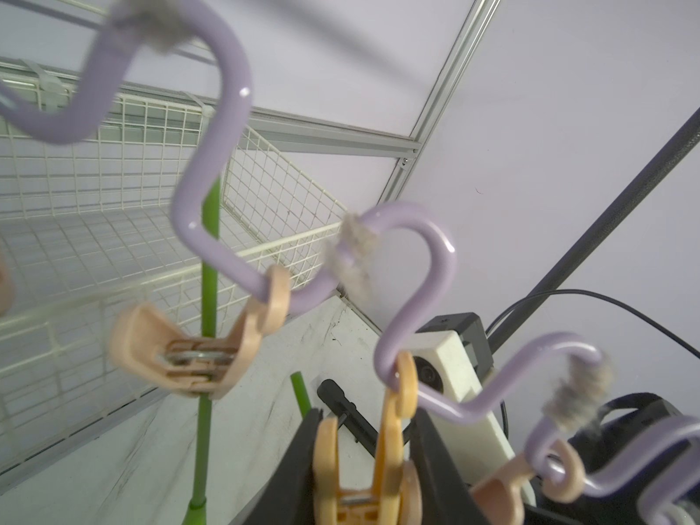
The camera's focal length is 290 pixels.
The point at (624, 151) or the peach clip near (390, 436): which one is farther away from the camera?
the point at (624, 151)
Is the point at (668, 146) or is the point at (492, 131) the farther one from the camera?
the point at (492, 131)
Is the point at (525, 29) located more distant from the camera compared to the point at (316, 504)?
yep
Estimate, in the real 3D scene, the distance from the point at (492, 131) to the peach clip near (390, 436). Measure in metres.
approximately 0.596 metres
